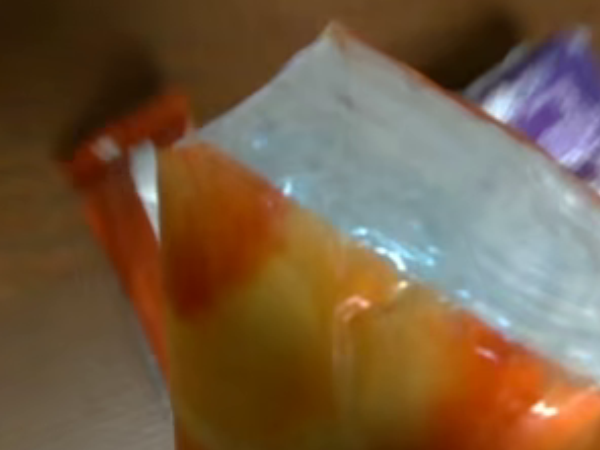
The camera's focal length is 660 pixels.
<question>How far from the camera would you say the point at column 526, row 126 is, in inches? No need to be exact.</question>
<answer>9</answer>
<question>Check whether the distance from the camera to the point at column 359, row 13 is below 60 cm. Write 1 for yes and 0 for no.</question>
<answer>1</answer>
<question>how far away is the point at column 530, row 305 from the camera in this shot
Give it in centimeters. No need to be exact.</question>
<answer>6</answer>
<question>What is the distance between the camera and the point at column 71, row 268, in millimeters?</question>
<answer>238</answer>
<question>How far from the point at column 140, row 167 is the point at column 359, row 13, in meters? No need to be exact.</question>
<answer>0.11</answer>
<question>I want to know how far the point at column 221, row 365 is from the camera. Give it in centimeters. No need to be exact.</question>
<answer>6</answer>
